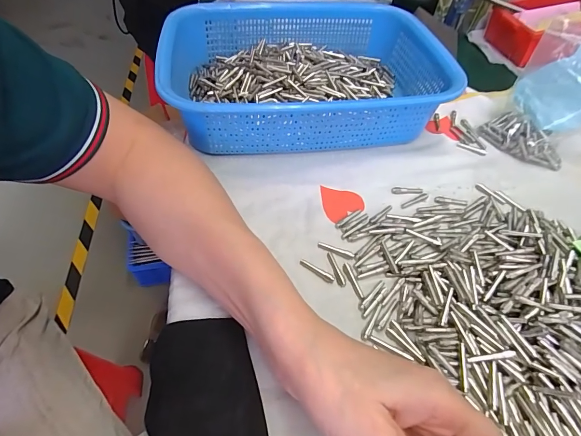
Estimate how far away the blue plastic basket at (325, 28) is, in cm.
38.5
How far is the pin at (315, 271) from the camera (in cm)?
27.0
